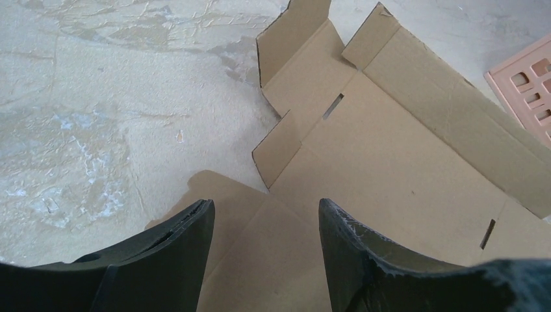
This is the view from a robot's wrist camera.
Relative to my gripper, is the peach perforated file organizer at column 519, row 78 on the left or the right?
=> right
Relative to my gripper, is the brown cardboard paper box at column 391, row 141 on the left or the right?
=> right
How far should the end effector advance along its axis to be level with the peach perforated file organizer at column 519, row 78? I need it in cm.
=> That'd be 19.2 centimetres.
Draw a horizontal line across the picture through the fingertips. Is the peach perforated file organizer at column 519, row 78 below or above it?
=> The peach perforated file organizer at column 519, row 78 appears above the fingertips in the picture.
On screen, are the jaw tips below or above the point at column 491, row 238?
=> In the photo, the jaw tips are above the point at column 491, row 238.
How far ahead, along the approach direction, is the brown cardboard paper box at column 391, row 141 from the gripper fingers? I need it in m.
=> I'd say 0.101 metres.
